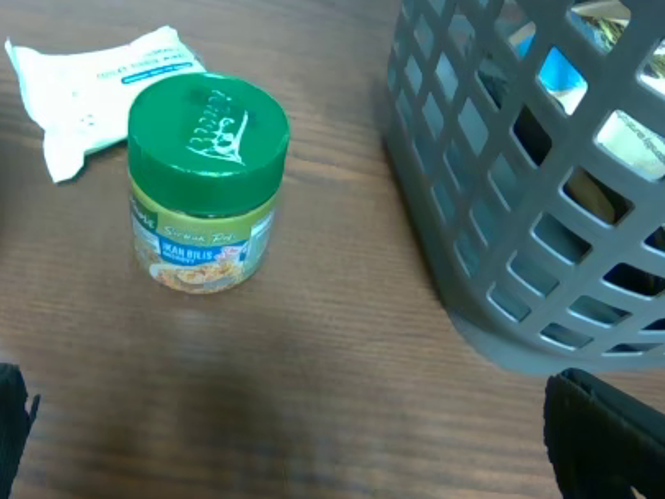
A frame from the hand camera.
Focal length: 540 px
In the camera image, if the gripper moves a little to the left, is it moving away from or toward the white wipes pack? toward
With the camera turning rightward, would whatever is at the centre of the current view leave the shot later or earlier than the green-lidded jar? later
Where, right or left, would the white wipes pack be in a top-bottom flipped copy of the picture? left
